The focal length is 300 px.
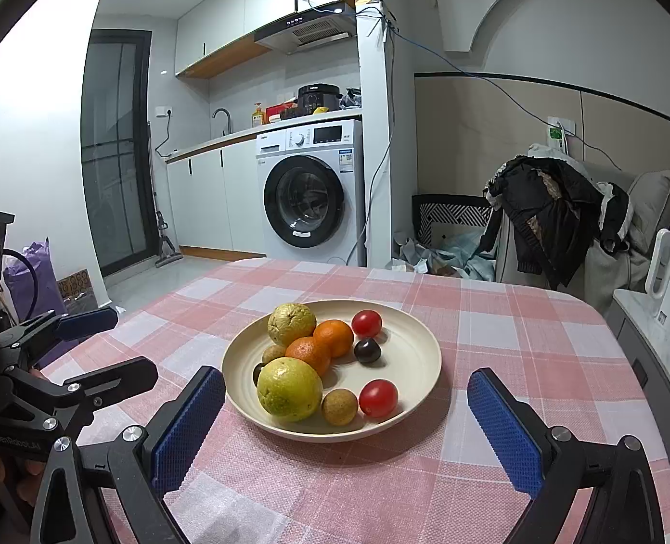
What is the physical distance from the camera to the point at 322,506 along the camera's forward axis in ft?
0.44

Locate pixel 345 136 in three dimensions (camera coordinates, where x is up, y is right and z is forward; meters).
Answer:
(0.609, 0.044, 1.224)

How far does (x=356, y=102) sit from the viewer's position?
49.04 inches

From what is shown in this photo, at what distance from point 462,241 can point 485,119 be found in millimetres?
736

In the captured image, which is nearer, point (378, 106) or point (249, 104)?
point (378, 106)

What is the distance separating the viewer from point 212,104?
2.19m

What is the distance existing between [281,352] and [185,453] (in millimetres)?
186

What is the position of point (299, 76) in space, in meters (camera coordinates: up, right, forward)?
(1.412, -0.269, 1.781)

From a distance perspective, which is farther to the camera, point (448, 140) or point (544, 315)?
point (448, 140)

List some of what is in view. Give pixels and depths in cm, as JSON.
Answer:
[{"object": "cream plate", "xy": [410, 342], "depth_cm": 27.9}, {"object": "washing machine", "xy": [309, 193], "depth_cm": 158.8}, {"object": "desk", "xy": [501, 342], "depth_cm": 27.3}]

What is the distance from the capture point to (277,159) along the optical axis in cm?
141.1

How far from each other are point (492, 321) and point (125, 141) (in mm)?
2499

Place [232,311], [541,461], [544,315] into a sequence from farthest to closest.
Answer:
[232,311] > [544,315] > [541,461]

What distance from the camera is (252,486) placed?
0.15 meters

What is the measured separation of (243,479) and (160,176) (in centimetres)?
246.8

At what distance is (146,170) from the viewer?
1890mm

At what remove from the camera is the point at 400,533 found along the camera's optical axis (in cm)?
11.2

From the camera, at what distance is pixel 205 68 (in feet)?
6.05
